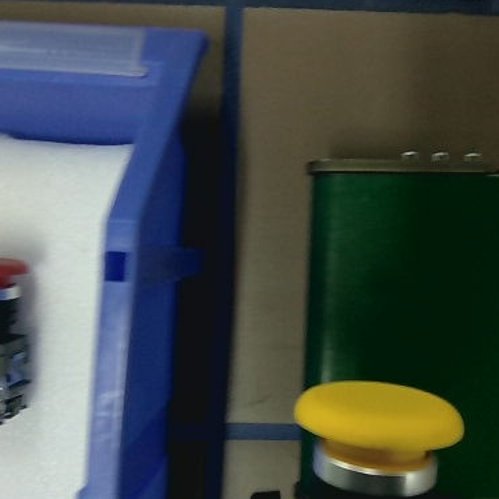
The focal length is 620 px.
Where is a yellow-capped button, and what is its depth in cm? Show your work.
Pixel: (379, 424)
Endpoints: (295, 414), (462, 435)
Size in pixels = √((462 - 295)² + (435 - 414)²) = 168 px
Real size ≈ 4.0 cm
Depth = focal length × real size / size in pixels = 620 × 4.0 / 168 = 14.8 cm
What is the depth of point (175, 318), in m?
0.343
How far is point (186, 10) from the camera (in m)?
0.336
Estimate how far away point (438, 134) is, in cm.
34.4
